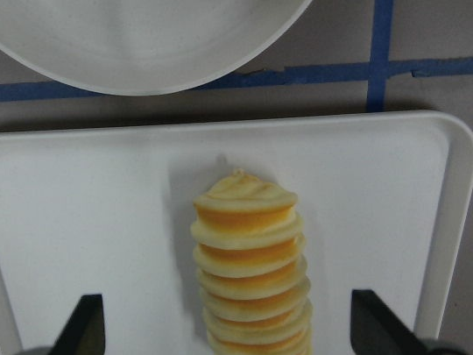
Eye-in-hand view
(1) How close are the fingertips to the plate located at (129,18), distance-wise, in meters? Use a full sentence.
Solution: Measured at the fingertips, my distance to the plate located at (129,18) is 0.142 m.
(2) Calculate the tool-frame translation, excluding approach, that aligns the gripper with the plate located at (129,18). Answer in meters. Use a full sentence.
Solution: It's 0.045 m left and 0.121 m up in the gripper's frame.
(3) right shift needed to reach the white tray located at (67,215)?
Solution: No.
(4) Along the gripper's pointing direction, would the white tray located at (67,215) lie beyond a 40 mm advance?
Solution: Yes.
